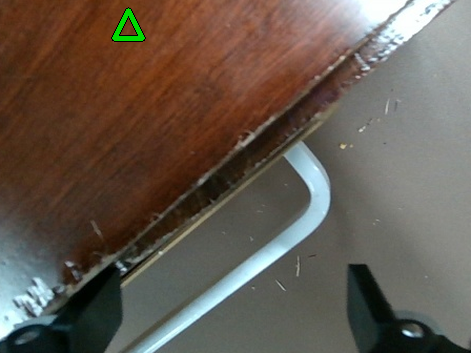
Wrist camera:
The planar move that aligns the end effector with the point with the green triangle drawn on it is 2.4 cm to the left and 9.3 cm up.
